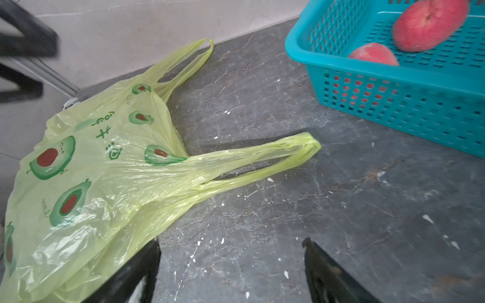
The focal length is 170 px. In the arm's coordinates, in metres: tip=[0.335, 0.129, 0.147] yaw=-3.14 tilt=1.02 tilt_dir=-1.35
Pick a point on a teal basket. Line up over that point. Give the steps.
Teal basket: at (423, 97)
Spot straight below the gripper: (272, 252)
Offset right in the image ≈ 0.150 m
Offset up in the image ≈ 0.106 m
Image right, in the arm's axes = (cos(yaw), sin(yaw)) = (cos(-3.14), sin(-3.14)) = (-1.000, -0.002)
Image up, in the arm's axes = (-sin(yaw), cos(yaw)) = (0.002, -1.000)
Move = offset right · image right + offset up · image up = 0.150 · (-1.000, -0.002) + 0.106 · (0.002, -1.000) = (-0.150, -0.106) m
New position = tip + move = (0.335, 0.129) + (-0.150, -0.106) = (0.185, 0.023) m
Distance to move = √((-0.150)² + (-0.106)²) = 0.184 m
Lined up already (within 0.02 m)? 0.184 ≥ 0.02, so no
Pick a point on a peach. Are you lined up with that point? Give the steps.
Peach: at (432, 19)
Spot straight below the gripper: (272, 252)
Offset right in the image ≈ 0.228 m
Offset up in the image ≈ 0.235 m
Image right, in the arm's axes = (cos(yaw), sin(yaw)) = (cos(-3.14), sin(-3.14)) = (-1.000, -0.002)
Image up, in the arm's axes = (-sin(yaw), cos(yaw)) = (0.002, -1.000)
Move = offset right · image right + offset up · image up = 0.228 · (-1.000, -0.002) + 0.235 · (0.002, -1.000) = (-0.228, -0.235) m
New position = tip + move = (0.335, 0.129) + (-0.228, -0.235) = (0.107, -0.106) m
Distance to move = √((-0.228)² + (-0.235)²) = 0.327 m
Lined up (within 0.02 m)? 0.327 ≥ 0.02, so no
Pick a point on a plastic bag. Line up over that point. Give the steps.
Plastic bag: at (110, 178)
Spot straight below the gripper: (272, 252)
Offset right in the image ≈ -0.168 m
Offset up in the image ≈ 0.070 m
Image right, in the arm's axes = (cos(yaw), sin(yaw)) = (cos(-3.14), sin(-3.14)) = (-1.000, -0.002)
Image up, in the arm's axes = (-sin(yaw), cos(yaw)) = (0.002, -1.000)
Move = offset right · image right + offset up · image up = -0.168 · (-1.000, -0.002) + 0.070 · (0.002, -1.000) = (0.168, -0.070) m
New position = tip + move = (0.335, 0.129) + (0.168, -0.070) = (0.503, 0.059) m
Distance to move = √(0.168² + (-0.070)²) = 0.182 m
Lined up already (within 0.02 m)? 0.182 ≥ 0.02, so no
